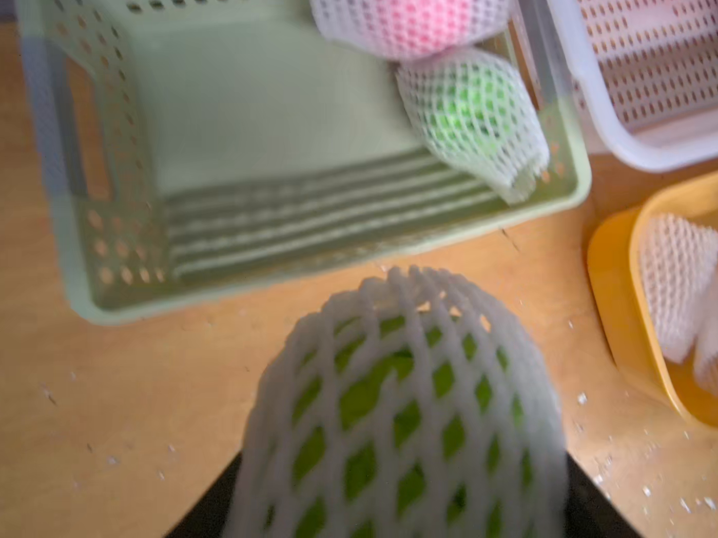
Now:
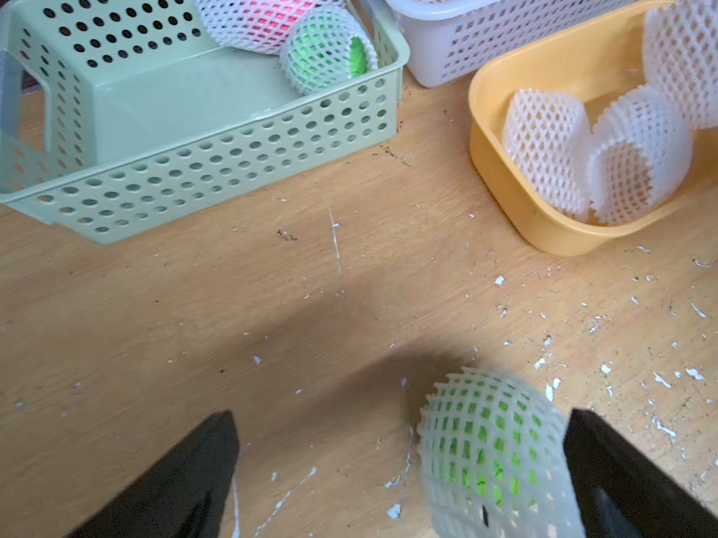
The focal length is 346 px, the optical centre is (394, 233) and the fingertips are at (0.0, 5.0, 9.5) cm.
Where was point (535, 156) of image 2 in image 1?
[663, 304]
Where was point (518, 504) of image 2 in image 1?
out of view
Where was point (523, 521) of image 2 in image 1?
out of view
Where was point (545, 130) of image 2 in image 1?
[682, 277]
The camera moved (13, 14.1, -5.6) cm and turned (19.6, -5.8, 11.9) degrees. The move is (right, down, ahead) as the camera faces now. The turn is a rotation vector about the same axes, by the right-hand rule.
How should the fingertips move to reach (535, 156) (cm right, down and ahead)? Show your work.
Match in image 1: (663, 304)
Lens distortion: small
With the camera's turn undone = (663, 304) rotated by (-19.6, 5.8, -11.9) degrees = (787, 377)
Parallax in x = 787 - 535 = 252 px
Pixels from centre = 787 - 394 = 393 px
Depth = (focal length · move right - pixels from centre · move ahead) / parallax = (346 · 13 - 393 · (-5.6)) / 252 = (4498 - (-2200.8)) / 252 = 6698.8 / 252 = 26.6 cm
Right of the camera ≈ 10.8 cm
Down from the camera ≈ -5.6 cm
From the fingertips = (right, down, depth) - fingertips = (10.8, -5.6, 26.6) - (0.0, 5.0, 9.5) = (10.8, -10.6, 17.1) cm
If I closed now, would that point be between the fingertips? no
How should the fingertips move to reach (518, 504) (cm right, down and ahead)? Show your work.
Match in image 1: out of view, so can't triangulate
Estimated depth ≈ 14.3 cm
Right of the camera ≈ 5.1 cm
Down from the camera ≈ 10.5 cm
From the fingertips = (right, down, depth) - fingertips = (5.1, 10.5, 14.3) - (0.0, 5.0, 9.5) = (5.1, 5.5, 4.8) cm
If I closed now, would that point be between the fingertips? no
